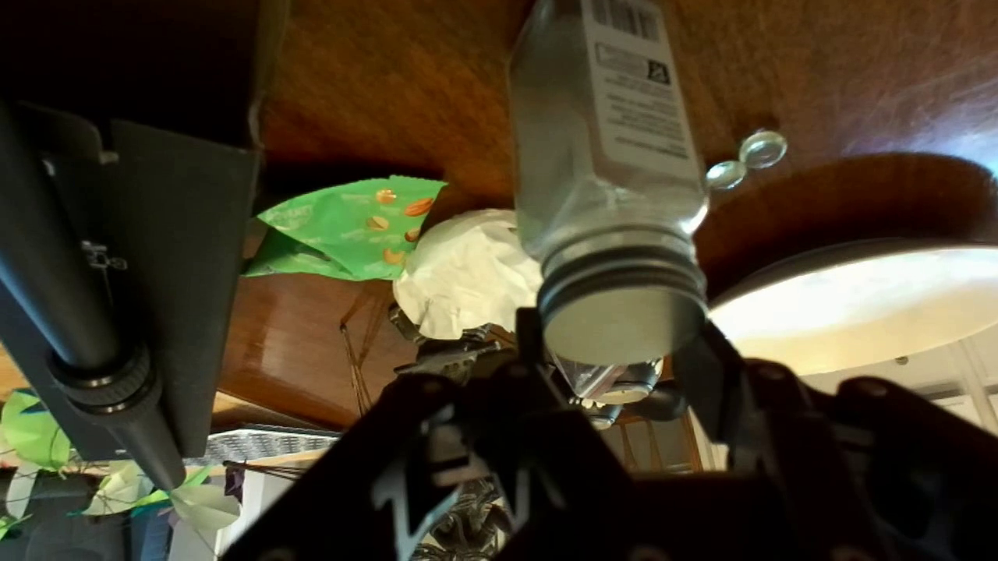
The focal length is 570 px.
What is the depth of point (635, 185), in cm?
14.0
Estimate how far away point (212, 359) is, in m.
0.280
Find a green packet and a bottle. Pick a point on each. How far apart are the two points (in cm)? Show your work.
Green packet: at (345, 228), depth ≈ 26.2 cm
Bottle: at (611, 193), depth ≈ 13.9 cm
Offset across the image ≈ 9.9 cm
Depth offset = 26.2 - 13.9 = 12.3 cm
Straight-line distance = √(offset across the image² + depth offset²) = √(9.9² + 12.3²) = 15.8 cm
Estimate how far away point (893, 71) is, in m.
0.222
